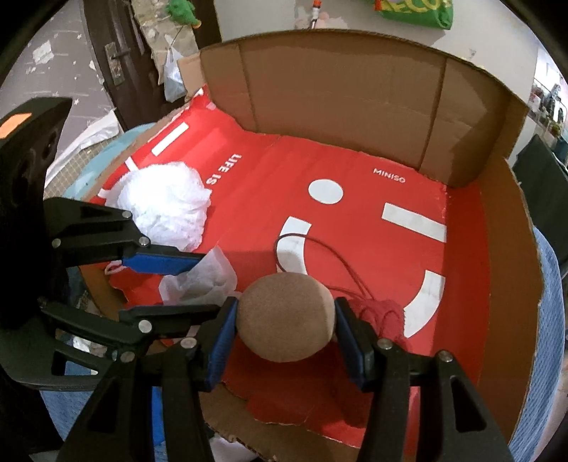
Q1. Quick one: depth of the spot at pixel 433,102, in cm?
A1. 12.9 cm from the camera.

Q2. how far away is the spot at pixel 378,333 from the spot at pixel 349,66
Give it in cm.
A2. Best guess: 21.6 cm.

Q3. What is the range offset of the spot at pixel 349,66 behind the spot at pixel 378,333, in cm?
A3. 4.5 cm farther.

Q4. Of the spot at pixel 287,367 and the spot at pixel 173,346, which one is farther from the camera?
A4. I'd go with the spot at pixel 287,367.

Q5. Out of the spot at pixel 435,247 and the spot at pixel 431,362, which is closer in?
A5. The spot at pixel 431,362 is closer to the camera.

